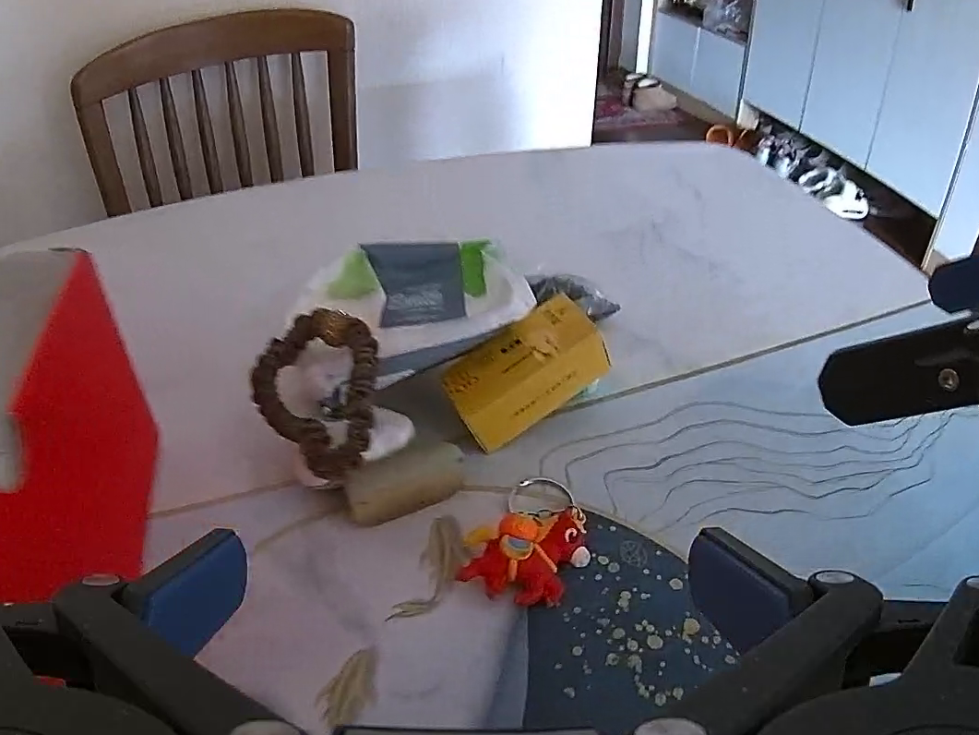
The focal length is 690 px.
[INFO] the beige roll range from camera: 280 millimetres.
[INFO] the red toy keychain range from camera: 254 millimetres.
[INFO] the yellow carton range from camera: 297 millimetres.
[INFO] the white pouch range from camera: 309 millimetres.
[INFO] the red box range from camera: 204 millimetres.
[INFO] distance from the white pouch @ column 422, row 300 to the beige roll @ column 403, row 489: 85 millimetres.
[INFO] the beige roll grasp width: 26 millimetres.
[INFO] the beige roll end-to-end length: 54 millimetres.
